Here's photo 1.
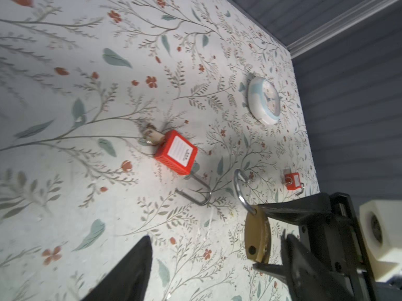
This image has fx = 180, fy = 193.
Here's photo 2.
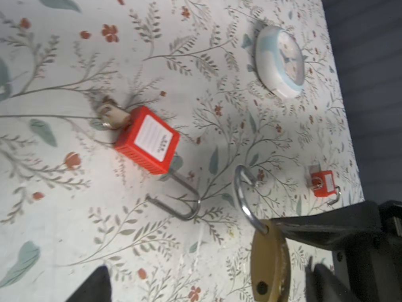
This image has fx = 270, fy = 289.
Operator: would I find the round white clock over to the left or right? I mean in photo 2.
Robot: Right.
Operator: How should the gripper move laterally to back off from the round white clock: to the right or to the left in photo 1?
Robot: Left.
